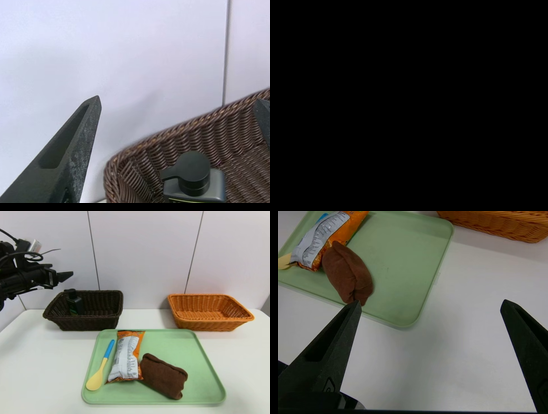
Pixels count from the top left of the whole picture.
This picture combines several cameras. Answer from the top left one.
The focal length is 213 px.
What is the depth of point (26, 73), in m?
0.181
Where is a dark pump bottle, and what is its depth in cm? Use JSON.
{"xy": [194, 188], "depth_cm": 19.7}
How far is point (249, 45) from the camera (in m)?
0.249
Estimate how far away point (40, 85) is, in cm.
19.2
